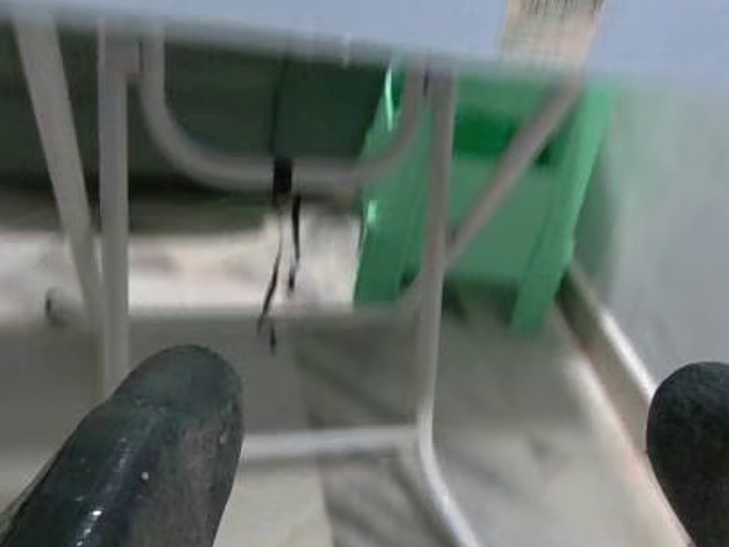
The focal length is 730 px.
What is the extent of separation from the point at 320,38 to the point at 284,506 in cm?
75.8

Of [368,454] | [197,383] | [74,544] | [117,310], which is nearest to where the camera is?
[74,544]

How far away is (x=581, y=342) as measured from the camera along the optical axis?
1.191 m

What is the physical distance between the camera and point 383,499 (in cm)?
90.6

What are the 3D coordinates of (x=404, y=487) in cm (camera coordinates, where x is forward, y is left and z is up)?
(92.3, -5.4, -27.6)

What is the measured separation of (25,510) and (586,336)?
3.903 feet

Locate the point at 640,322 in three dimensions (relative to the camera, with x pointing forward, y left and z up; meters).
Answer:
(1.061, -0.412, -0.073)

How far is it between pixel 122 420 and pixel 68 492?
0.012 m

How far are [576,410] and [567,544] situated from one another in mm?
241

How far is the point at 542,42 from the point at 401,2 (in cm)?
4.8

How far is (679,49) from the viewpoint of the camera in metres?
0.242

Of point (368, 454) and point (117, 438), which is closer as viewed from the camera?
point (117, 438)

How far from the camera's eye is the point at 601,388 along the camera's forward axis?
1.128 meters

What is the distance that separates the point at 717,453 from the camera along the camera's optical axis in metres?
0.082

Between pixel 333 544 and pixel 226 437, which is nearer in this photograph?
pixel 226 437

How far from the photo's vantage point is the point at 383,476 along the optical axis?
0.931 meters

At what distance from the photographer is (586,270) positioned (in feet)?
3.946

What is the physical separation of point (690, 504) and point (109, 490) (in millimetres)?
69

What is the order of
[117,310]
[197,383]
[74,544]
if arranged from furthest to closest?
[117,310]
[197,383]
[74,544]

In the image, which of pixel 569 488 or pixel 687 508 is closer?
pixel 687 508

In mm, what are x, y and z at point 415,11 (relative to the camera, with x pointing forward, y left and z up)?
(214, -15, 75)

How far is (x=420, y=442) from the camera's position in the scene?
828mm

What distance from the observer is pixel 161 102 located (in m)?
0.726
